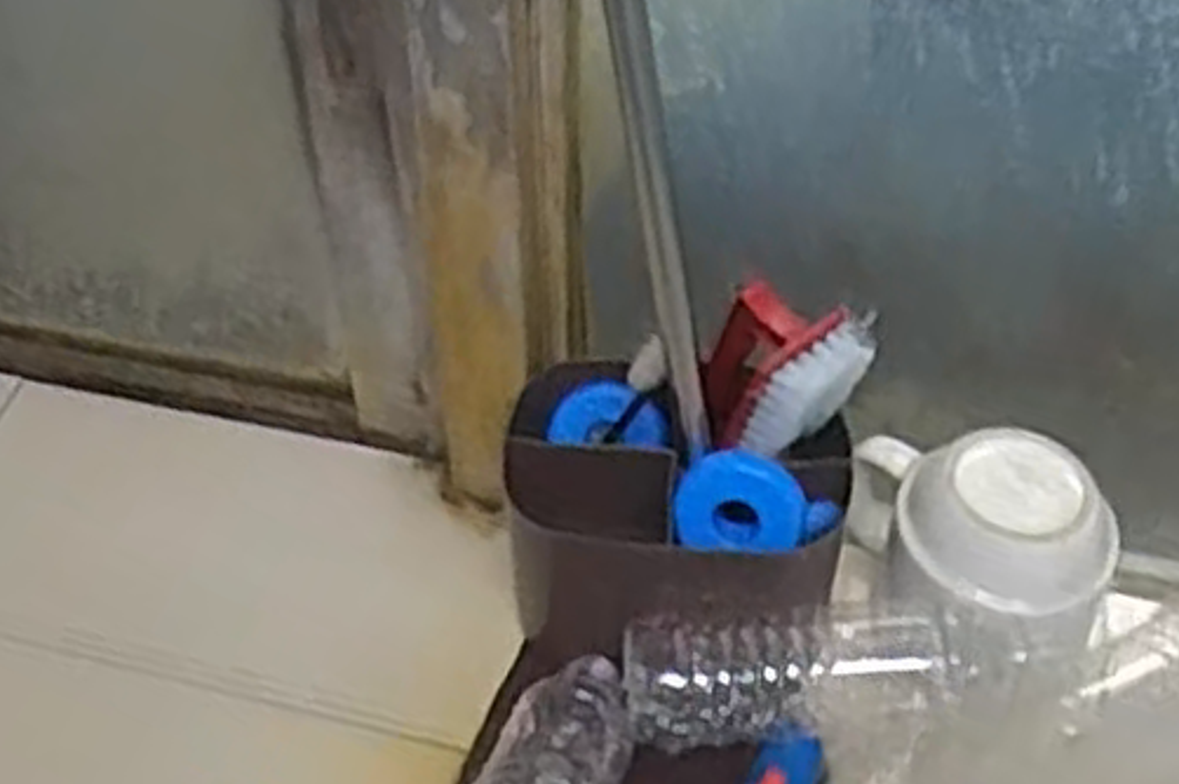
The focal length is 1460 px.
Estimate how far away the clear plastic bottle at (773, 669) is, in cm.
62.1
